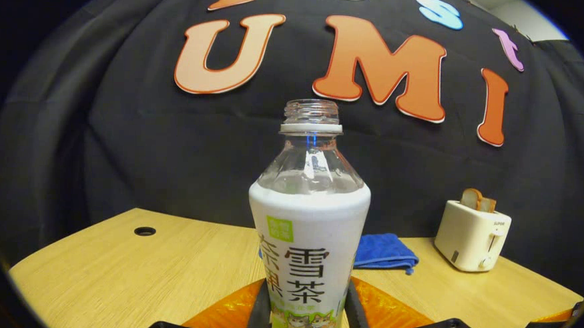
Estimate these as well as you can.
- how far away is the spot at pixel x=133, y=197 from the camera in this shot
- 51.1 cm
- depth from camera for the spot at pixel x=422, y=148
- 46.4 cm
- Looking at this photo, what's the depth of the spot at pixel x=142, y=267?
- 25.9 cm
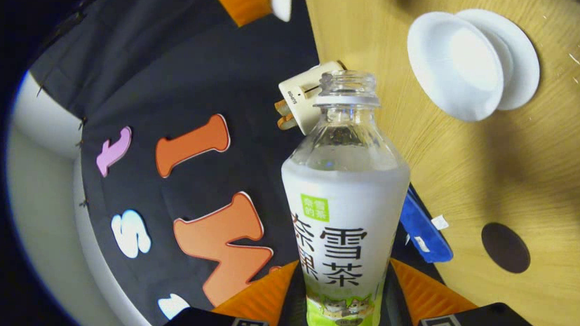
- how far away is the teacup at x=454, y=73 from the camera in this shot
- 12.1 cm
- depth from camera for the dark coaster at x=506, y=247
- 17.2 cm
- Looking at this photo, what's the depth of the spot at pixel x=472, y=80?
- 10.7 cm
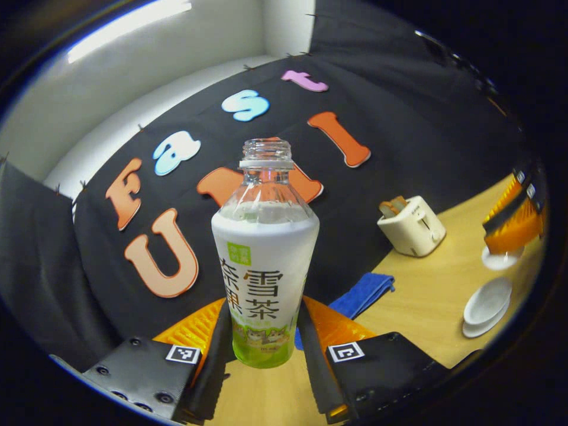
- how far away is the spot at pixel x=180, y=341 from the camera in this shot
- 6.5 cm
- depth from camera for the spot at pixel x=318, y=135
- 67.6 cm
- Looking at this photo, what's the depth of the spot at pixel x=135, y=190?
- 62.1 cm
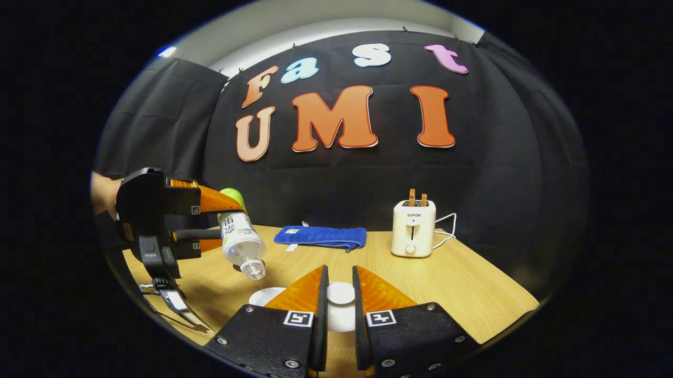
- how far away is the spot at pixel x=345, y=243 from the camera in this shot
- 50.8 cm
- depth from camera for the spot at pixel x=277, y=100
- 67.6 cm
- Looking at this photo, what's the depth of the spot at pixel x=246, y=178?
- 77.0 cm
